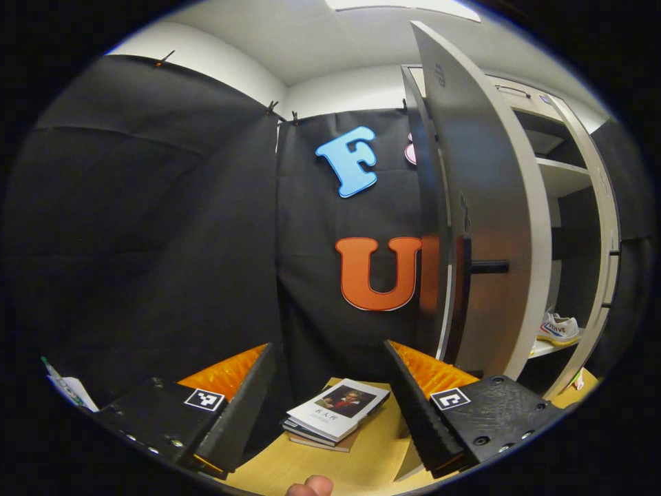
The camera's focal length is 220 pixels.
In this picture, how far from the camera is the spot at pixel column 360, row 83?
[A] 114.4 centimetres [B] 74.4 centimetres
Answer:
A
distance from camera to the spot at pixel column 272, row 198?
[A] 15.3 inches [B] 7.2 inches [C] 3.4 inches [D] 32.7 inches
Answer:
D
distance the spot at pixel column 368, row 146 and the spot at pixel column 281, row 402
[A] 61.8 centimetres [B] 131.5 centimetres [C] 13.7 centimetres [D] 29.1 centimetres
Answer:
B
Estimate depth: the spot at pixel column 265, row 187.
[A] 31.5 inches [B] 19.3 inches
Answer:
A
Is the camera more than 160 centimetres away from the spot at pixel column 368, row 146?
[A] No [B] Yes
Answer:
A
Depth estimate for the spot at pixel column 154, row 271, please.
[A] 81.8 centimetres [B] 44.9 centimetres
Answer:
B
